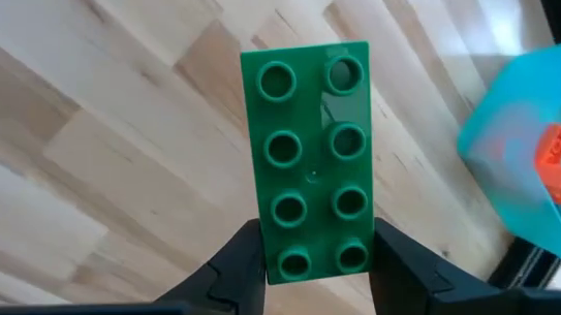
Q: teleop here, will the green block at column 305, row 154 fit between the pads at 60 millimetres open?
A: Yes.
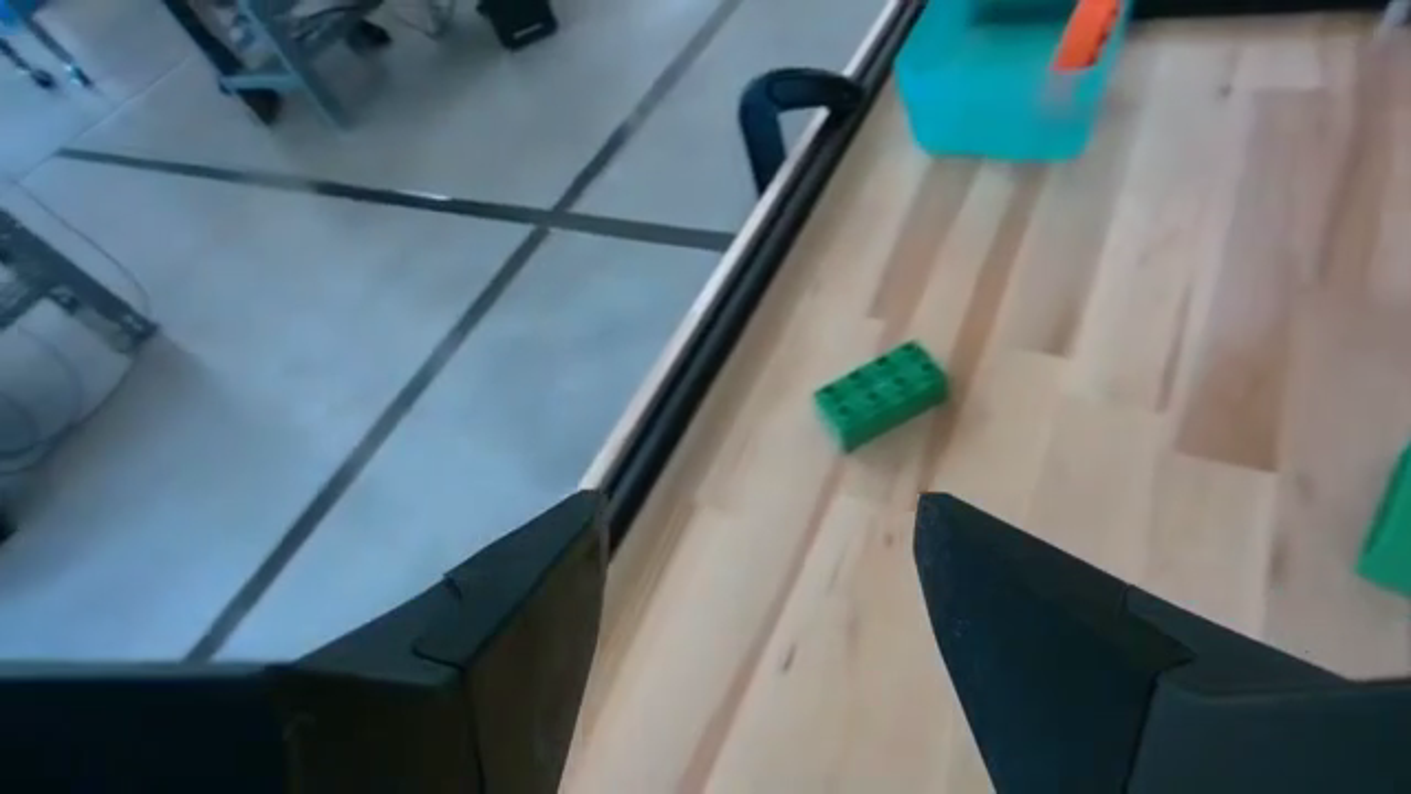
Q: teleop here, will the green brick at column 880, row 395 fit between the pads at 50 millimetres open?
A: Yes.
